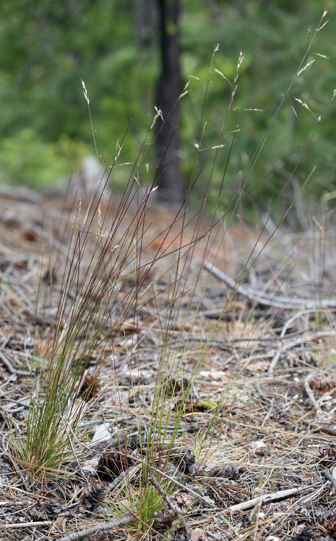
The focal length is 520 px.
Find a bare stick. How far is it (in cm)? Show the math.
Location: (267, 498)
Endpoints: (225, 512), (311, 486)
Apparent size = √((311 - 225)² + (512 - 486)²) = 90 px
Actual size ≈ 11.5 cm
Distance from the camera = focal length × actual size / apparent size = 520 × 11.5 / 90 = 66.4 cm
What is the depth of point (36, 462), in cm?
69.2
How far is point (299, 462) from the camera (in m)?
0.736
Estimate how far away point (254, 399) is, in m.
0.875
